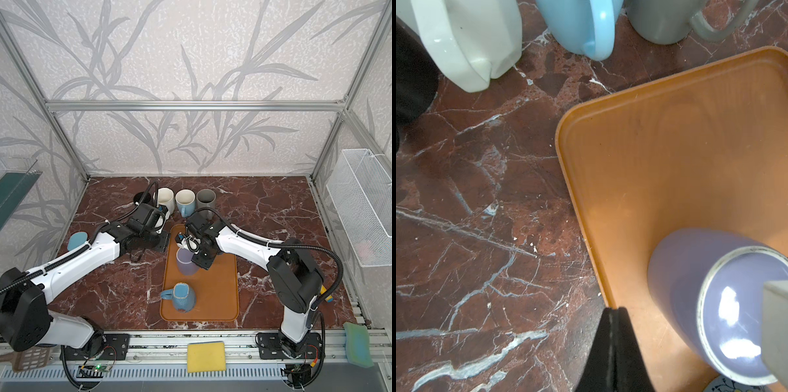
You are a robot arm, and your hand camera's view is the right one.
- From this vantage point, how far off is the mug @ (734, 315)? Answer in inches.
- 5 in
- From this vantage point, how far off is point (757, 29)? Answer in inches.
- 9 in
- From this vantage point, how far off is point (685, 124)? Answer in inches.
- 9 in
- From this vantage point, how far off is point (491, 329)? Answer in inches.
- 8 in
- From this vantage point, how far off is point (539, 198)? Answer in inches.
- 8 in
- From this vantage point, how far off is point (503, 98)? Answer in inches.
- 9 in
